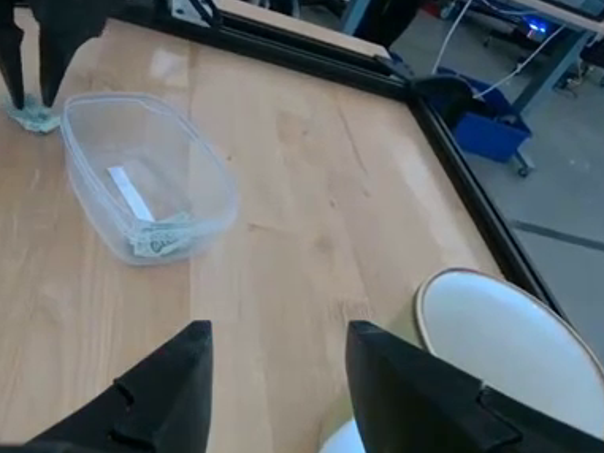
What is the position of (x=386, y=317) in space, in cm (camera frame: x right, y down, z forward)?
(6.1, 6.8, 39.2)

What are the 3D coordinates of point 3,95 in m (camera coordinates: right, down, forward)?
(-0.246, -0.109, 0.396)

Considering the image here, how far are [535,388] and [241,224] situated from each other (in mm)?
240

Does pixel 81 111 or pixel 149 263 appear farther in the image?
pixel 81 111

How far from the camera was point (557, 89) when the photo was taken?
14.903ft

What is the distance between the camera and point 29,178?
342mm

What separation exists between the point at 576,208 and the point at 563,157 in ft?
2.012

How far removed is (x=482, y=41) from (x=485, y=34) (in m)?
0.227

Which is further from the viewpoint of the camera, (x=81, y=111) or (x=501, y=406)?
(x=81, y=111)

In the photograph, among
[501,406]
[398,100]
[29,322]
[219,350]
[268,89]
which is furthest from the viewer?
[398,100]

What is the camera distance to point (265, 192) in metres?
0.445

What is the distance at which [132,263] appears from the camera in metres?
0.323

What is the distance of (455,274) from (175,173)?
0.245 meters

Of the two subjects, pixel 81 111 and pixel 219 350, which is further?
pixel 81 111

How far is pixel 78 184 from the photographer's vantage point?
33.3 cm

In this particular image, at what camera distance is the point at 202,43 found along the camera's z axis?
609mm

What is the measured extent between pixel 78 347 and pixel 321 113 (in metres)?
0.413

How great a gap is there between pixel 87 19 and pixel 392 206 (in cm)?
31.6

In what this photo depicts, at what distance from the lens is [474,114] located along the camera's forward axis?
278.7 centimetres

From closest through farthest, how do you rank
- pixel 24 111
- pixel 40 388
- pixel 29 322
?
1. pixel 40 388
2. pixel 29 322
3. pixel 24 111

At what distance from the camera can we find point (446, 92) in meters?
0.715

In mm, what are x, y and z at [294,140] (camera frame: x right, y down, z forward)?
(-10, -87, 531)

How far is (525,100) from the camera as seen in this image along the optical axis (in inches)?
123.07
